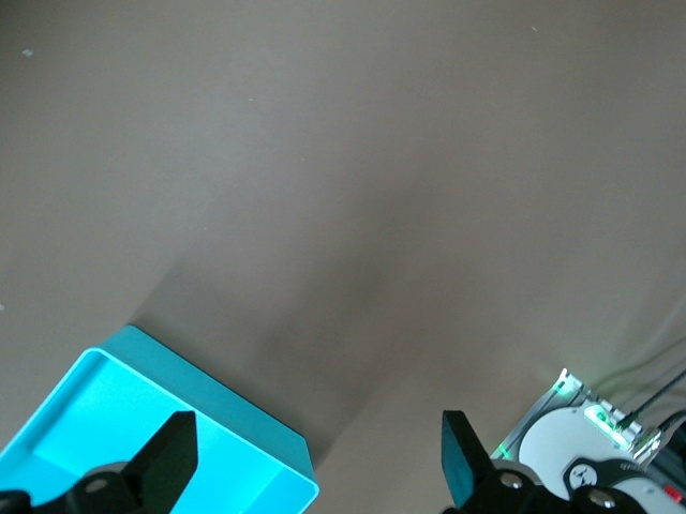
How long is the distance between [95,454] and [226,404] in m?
0.206

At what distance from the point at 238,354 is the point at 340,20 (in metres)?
0.446

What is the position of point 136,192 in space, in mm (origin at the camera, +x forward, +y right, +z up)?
(501, -254, 84)

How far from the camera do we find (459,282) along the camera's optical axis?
0.592 meters

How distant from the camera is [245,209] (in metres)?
0.526

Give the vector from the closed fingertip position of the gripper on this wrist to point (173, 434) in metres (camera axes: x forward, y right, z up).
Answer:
(-0.032, -0.045, 0.007)

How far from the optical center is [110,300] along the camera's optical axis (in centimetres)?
52.4

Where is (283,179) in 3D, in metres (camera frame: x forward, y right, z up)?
(0.525, -0.079, 0.104)

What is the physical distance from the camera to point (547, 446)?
62.4 centimetres

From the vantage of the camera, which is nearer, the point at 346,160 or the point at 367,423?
the point at 346,160

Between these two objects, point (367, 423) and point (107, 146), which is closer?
point (107, 146)

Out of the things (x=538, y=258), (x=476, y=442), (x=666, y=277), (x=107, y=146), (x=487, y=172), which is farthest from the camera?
(x=666, y=277)

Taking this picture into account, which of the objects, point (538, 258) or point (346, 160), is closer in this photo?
point (346, 160)

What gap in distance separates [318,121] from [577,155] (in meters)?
0.365

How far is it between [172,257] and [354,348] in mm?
273

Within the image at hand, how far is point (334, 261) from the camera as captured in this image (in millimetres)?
558

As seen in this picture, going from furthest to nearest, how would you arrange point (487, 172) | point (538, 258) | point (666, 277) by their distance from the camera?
1. point (666, 277)
2. point (538, 258)
3. point (487, 172)

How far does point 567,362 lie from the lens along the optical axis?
65.1 centimetres

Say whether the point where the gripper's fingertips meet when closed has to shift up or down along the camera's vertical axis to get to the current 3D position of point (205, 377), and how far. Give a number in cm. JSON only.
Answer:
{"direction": "down", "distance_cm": 9.3}

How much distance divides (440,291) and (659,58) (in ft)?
1.443

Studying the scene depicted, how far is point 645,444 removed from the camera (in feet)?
2.187

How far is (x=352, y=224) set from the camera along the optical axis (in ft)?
1.807

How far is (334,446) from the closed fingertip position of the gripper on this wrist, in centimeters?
50.2

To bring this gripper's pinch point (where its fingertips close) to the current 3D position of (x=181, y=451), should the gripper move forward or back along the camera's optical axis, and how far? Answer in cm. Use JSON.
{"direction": "back", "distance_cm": 2.7}

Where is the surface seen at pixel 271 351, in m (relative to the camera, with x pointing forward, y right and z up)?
(0.572, -0.103, -0.124)

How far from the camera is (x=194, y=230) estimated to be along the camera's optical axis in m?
0.522

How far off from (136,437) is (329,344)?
11.62 inches
